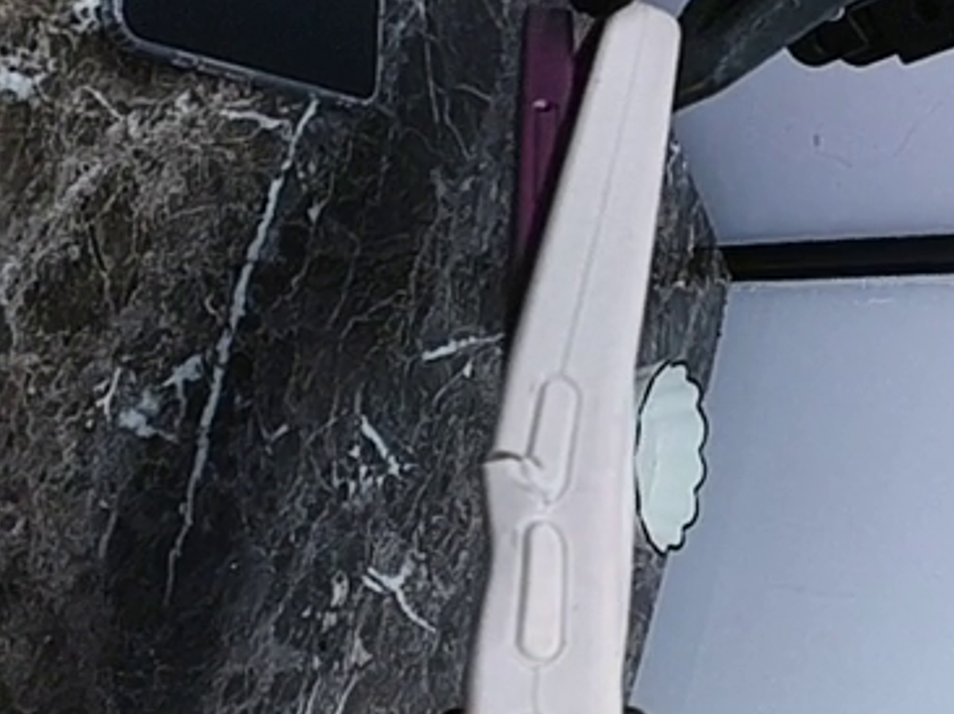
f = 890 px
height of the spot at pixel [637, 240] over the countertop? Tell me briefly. Its height is 22.9 centimetres.
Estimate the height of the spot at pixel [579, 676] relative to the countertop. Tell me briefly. Its height is 23.7 centimetres.
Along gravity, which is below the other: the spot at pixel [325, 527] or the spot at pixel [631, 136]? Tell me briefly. It's the spot at pixel [325, 527].
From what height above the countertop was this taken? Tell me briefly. It's 26.4 centimetres up.
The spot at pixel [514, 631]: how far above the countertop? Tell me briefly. Its height is 23.2 centimetres.
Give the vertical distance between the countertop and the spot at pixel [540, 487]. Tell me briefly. Its height is 23.0 centimetres.
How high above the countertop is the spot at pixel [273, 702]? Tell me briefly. Its height is 0.0 centimetres.
